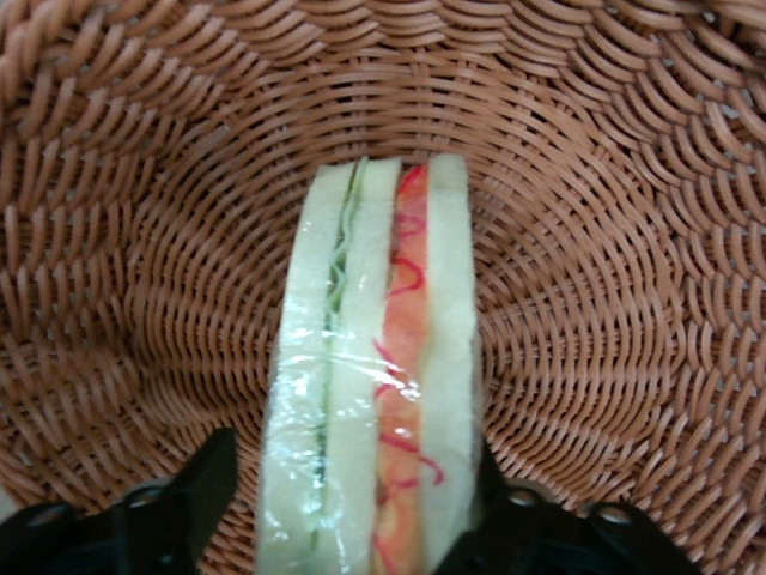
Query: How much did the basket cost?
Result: The photo can't tell me that.
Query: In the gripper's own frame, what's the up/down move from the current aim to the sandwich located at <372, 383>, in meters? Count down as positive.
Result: -0.040
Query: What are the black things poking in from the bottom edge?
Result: They look like the jaws of the gripper.
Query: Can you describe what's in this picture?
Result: A black gripper is holding a plastic-wrapped sandwich with green and orange-red fillings over a brown woven basket.
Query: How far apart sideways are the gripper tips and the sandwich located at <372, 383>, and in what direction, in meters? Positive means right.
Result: +0.009
